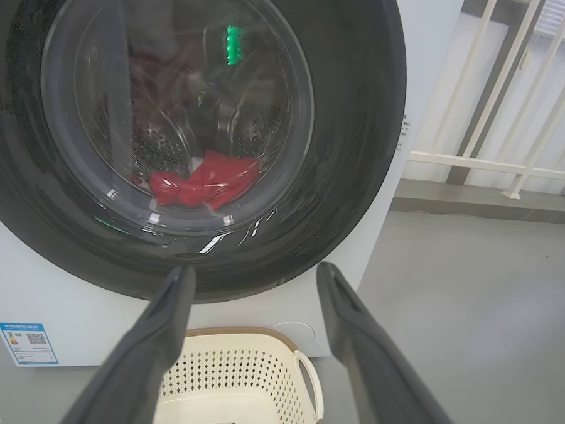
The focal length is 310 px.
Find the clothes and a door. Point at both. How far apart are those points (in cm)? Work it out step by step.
Clothes: pixel (208, 183), depth ≈ 47.9 cm
Door: pixel (359, 125), depth ≈ 38.5 cm
Difference across the image ≈ 21.5 cm
Depth difference = 47.9 - 38.5 = 9.4 cm
Distance = √(difference across the image² + depth difference²) = √(21.5² + 9.4²) = 23.5 cm
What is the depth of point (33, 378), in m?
0.52
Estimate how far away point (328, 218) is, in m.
0.44
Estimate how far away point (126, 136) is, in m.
0.41
